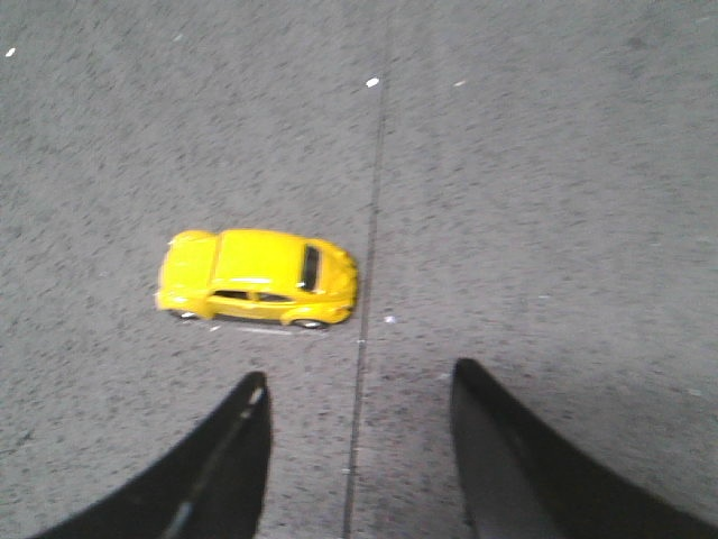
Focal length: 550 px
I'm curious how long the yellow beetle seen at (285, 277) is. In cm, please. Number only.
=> 10.6
